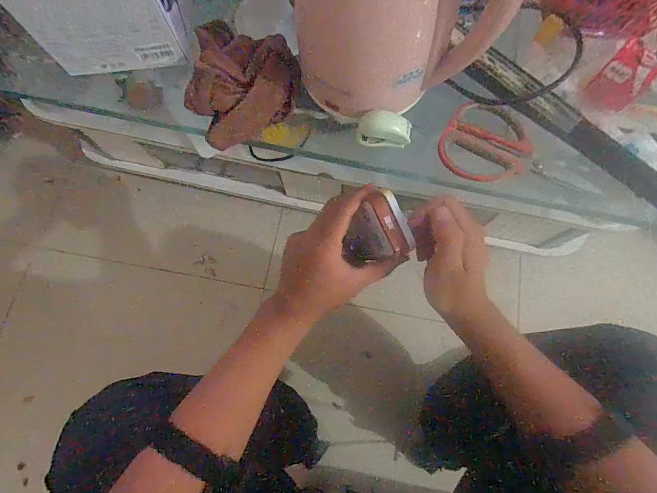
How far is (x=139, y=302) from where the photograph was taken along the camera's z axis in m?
0.845

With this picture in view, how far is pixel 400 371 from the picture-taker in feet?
2.599

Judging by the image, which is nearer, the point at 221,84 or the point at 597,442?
the point at 597,442

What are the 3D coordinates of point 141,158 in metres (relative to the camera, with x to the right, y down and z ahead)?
(-0.450, -0.212, 0.831)

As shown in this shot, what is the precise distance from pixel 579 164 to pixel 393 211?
0.817 ft

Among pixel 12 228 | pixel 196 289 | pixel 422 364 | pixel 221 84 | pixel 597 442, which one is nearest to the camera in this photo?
pixel 597 442

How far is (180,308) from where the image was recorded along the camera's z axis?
854 millimetres

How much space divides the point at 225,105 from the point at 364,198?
0.208 metres

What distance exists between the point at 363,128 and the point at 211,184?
53.7cm

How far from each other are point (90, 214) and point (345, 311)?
76.7cm

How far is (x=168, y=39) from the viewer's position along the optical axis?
417 mm

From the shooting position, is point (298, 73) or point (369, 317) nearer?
point (298, 73)

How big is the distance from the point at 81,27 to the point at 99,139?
46.6 cm

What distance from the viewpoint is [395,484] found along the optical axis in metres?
0.589

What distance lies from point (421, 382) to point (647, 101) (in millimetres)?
628

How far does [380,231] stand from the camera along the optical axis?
0.333 meters

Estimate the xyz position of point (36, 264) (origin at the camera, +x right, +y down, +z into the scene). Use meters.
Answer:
(-0.761, 0.046, 0.899)

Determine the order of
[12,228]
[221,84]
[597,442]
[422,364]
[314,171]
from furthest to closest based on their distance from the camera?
[12,228], [422,364], [314,171], [221,84], [597,442]

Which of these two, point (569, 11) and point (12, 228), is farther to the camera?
point (12, 228)

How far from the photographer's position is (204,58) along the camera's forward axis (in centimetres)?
40.0

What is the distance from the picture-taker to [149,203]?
93.6 centimetres

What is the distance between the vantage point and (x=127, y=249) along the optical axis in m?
0.929

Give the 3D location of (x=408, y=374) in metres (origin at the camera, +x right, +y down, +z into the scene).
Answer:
(0.182, 0.292, 0.788)
